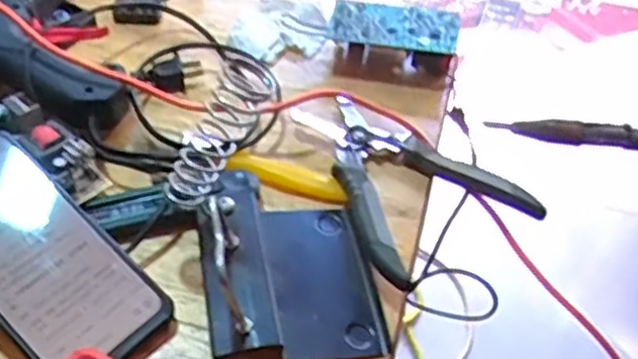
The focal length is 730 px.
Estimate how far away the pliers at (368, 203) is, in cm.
47.8
